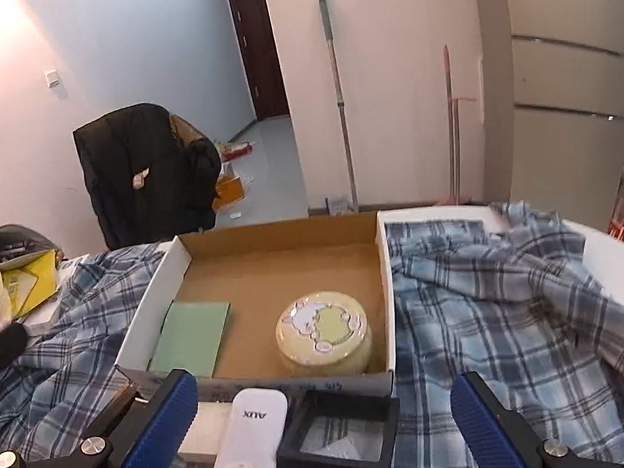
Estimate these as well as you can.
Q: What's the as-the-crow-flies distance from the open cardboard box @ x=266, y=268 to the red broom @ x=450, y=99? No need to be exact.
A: 1.24 metres.
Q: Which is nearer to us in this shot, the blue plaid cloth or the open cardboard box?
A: The blue plaid cloth.
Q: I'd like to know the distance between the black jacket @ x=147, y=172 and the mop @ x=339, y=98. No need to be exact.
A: 0.92 metres.
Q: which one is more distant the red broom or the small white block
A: The red broom.
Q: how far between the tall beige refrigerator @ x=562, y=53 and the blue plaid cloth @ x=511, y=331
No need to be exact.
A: 1.13 metres.
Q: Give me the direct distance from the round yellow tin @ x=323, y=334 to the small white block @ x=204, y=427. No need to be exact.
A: 0.11 metres.
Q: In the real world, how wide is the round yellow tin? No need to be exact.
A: 0.07 metres.
